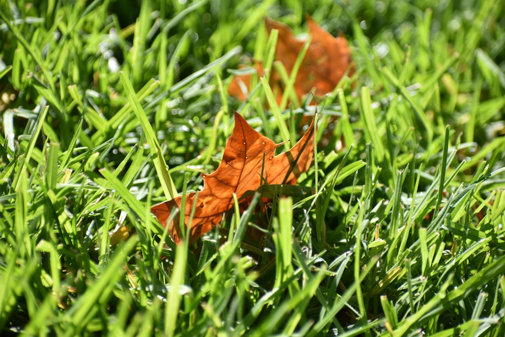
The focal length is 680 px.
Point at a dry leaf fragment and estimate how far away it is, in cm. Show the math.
Location: (237, 177)
Opposite edges: (161, 224), (313, 127)
Span in pixels = √((313 − 161)² + (224 − 127)²) = 180 px
Actual span ≈ 7.5 cm
Depth = focal length × actual span ÷ span in pixels = 680 × 7.5 ÷ 180 = 28.3 cm
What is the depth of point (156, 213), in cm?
27.6
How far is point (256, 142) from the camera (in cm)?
27.0
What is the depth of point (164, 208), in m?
0.274
